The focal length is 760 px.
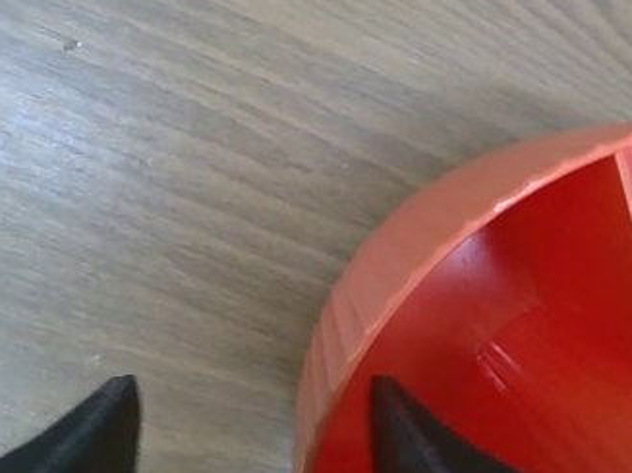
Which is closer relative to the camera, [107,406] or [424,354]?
[107,406]

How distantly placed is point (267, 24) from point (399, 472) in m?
0.142

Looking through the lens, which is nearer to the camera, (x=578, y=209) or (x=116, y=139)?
(x=578, y=209)

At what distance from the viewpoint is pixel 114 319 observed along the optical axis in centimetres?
21.3

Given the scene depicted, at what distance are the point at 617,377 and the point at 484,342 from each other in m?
0.050

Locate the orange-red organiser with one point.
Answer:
(319, 464)

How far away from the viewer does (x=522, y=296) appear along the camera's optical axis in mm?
204

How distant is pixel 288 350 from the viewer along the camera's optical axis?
21.8 cm

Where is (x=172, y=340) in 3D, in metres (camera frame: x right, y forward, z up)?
(-0.041, 0.214, -0.030)

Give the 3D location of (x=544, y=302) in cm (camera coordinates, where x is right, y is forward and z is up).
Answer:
(6.0, 20.1, -1.7)

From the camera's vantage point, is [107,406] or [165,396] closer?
[107,406]

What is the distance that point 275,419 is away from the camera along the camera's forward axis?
219 mm

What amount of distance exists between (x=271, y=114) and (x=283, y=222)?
0.030 meters

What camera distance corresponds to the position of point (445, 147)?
21.7 centimetres

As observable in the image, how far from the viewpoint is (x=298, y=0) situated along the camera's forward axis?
21.0cm

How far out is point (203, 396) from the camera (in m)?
0.217

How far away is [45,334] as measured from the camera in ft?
0.693

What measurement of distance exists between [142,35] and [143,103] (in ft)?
0.059
